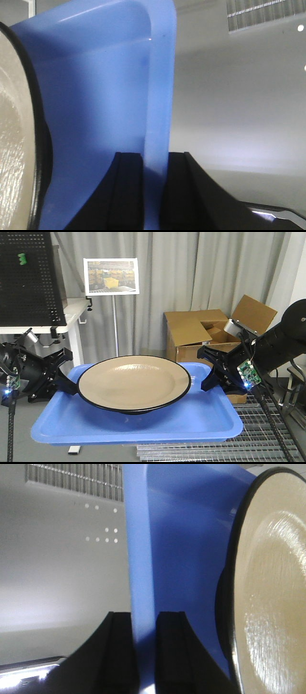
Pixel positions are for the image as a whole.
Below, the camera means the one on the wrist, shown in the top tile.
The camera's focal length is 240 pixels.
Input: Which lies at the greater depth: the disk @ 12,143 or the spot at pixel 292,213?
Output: The spot at pixel 292,213
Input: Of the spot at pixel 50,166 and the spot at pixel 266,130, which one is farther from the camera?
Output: The spot at pixel 266,130
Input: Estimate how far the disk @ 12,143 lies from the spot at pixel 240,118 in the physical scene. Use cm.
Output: 102.2 centimetres
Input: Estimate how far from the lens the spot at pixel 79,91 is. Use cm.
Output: 19.9 centimetres
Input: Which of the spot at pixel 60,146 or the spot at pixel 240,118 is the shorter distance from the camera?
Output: The spot at pixel 60,146
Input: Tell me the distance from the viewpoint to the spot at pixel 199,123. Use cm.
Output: 116.5 centimetres
